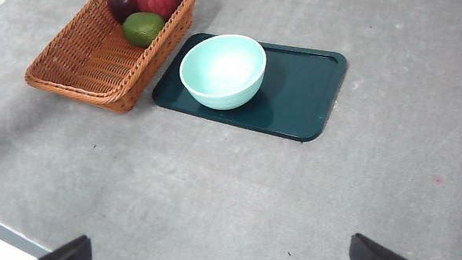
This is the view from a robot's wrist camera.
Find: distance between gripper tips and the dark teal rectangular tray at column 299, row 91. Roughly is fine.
0.42 m
